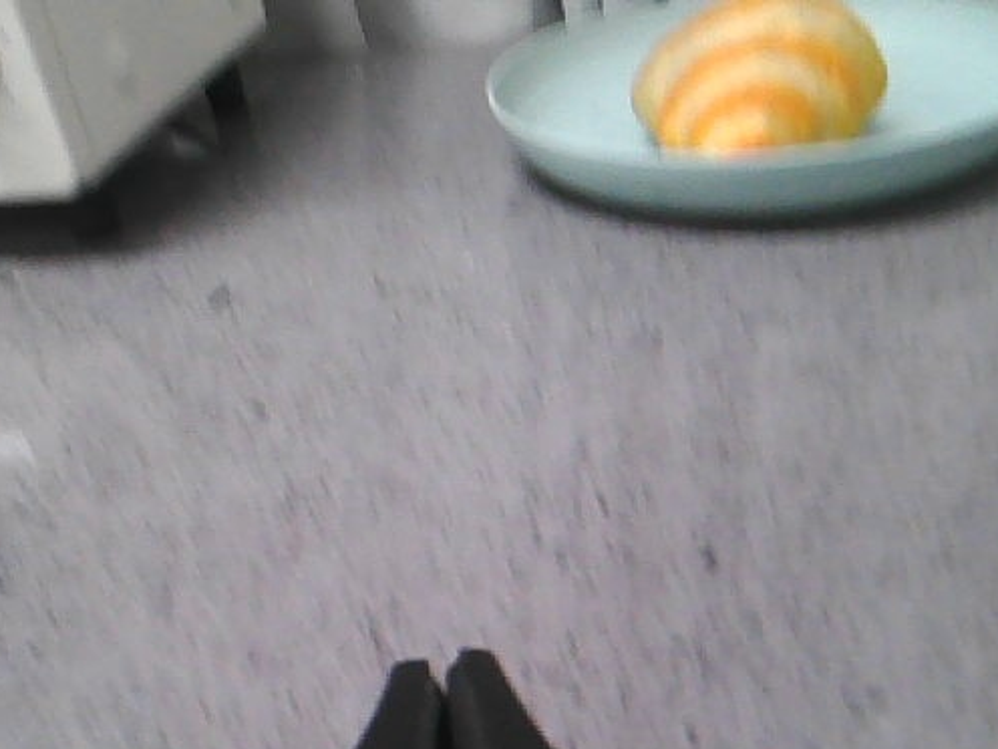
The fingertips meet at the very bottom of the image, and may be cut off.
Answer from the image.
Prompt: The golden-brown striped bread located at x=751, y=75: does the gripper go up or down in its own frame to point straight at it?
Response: up

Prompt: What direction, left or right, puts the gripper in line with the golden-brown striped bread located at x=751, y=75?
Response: right

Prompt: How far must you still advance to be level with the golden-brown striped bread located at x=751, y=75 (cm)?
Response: 24 cm

